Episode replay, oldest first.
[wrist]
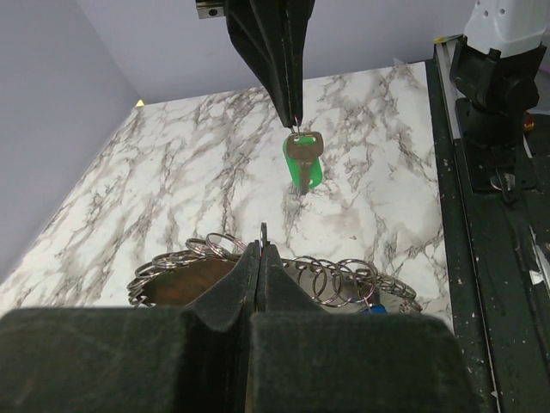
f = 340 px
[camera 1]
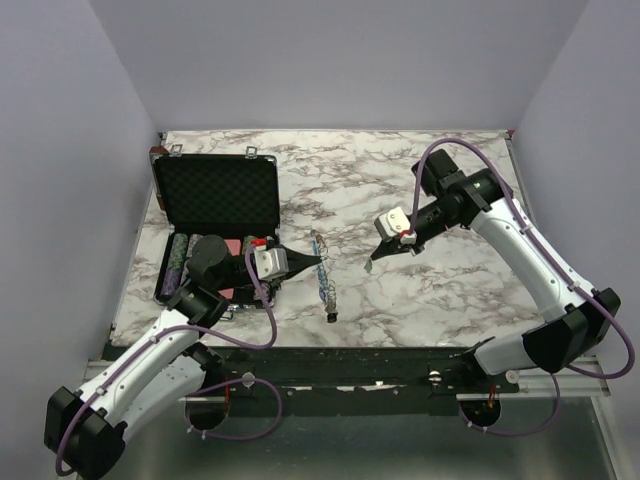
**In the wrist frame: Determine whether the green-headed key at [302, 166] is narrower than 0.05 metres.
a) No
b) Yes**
b

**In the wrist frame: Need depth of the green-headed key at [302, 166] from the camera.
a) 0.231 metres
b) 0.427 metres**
a

